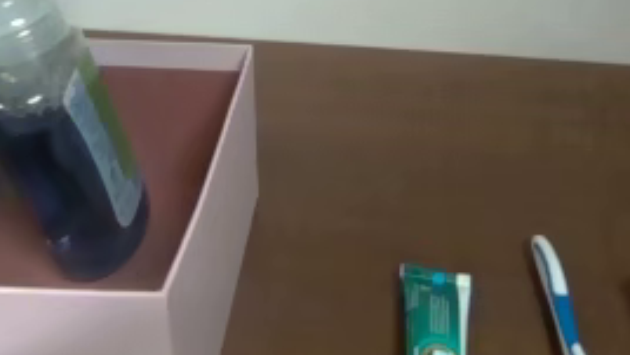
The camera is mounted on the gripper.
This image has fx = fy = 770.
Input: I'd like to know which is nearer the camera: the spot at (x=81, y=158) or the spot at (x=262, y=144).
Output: spot at (x=81, y=158)
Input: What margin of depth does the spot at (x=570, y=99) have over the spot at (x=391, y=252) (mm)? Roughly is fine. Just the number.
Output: 150
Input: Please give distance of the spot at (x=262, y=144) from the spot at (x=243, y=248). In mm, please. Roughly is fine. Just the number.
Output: 115
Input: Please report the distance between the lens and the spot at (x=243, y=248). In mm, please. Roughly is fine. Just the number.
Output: 394
